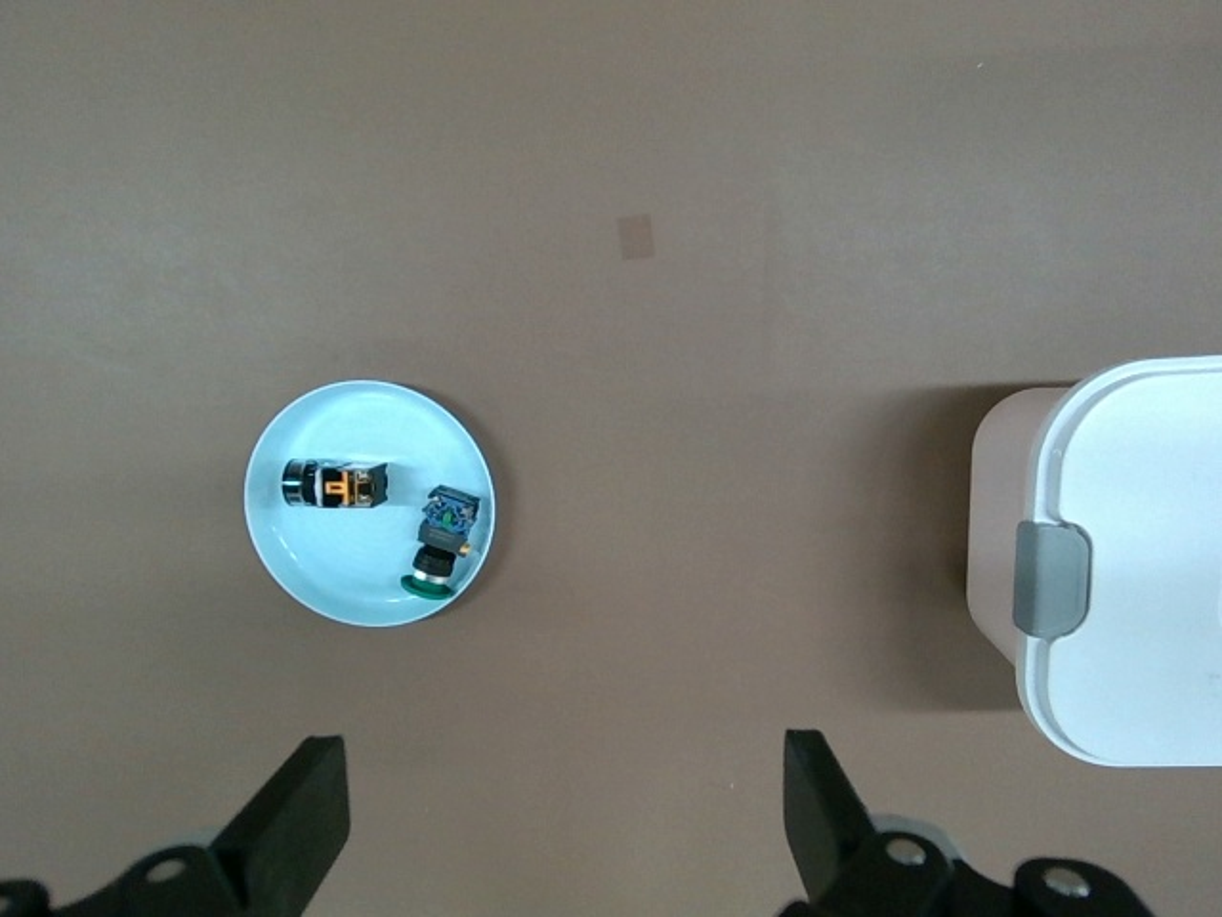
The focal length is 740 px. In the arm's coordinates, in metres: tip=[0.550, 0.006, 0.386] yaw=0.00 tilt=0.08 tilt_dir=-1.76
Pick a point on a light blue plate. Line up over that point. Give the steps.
Light blue plate: pixel (340, 562)
Where the gripper would land: (611, 460)
Gap right in the image ≈ -0.208 m
Gap up in the image ≈ -0.074 m
Image right, in the arm's axes = (cos(yaw), sin(yaw)) = (cos(0.00), sin(0.00)) = (1.000, 0.000)
Image up, in the arm's axes = (-sin(yaw), cos(yaw)) = (0.000, 1.000)
Move = gap right · image right + gap up · image up = -0.208 · (1.000, 0.000) + (-0.074) · (0.000, 1.000) = (-0.208, -0.074) m
Goal = tip + move = (0.550, 0.006) + (-0.208, -0.074) = (0.342, -0.068) m
Length of the move = √((-0.208)² + (-0.074)²) = 0.221 m
Lined up already (within 0.02 m)? 0.221 ≥ 0.02, so no
